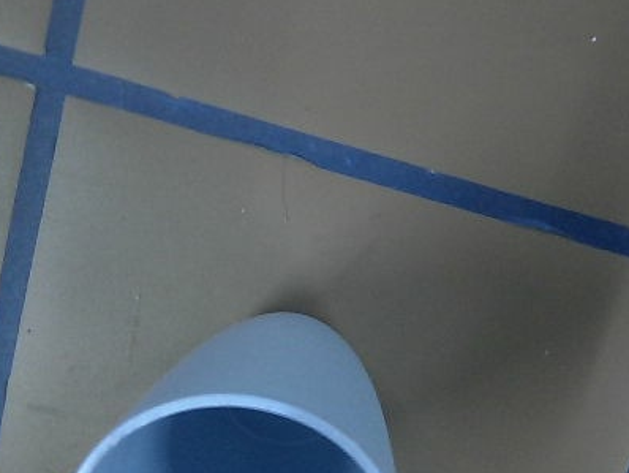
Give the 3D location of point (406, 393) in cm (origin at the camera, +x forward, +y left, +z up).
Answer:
(25.8, -3.3, -5.6)

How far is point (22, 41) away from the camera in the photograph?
24.6cm

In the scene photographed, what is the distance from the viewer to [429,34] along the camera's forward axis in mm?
235

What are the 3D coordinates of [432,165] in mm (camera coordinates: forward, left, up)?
(242, -39, 23)

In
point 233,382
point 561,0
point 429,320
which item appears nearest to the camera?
point 233,382

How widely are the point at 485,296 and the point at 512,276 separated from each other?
0.01 metres

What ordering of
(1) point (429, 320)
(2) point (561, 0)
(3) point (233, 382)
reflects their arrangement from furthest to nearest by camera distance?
(1) point (429, 320), (2) point (561, 0), (3) point (233, 382)

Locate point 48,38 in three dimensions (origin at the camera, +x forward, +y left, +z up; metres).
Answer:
(0.246, 0.085, 0.063)

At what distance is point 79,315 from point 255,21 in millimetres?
118

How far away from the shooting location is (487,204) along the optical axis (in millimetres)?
243

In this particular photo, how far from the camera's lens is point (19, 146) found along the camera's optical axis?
0.25 m

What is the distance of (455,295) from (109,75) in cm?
13.6

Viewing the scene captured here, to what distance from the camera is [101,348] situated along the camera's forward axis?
264 millimetres

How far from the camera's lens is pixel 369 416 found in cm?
17.8

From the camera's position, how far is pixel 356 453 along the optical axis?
140mm

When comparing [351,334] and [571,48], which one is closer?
[571,48]

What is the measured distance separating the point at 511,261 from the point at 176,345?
12.0 centimetres

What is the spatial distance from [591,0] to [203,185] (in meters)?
0.14

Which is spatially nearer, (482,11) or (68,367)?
(482,11)

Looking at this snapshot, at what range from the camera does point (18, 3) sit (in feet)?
0.80

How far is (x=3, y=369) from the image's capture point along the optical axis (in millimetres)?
269

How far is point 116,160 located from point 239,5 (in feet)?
0.21
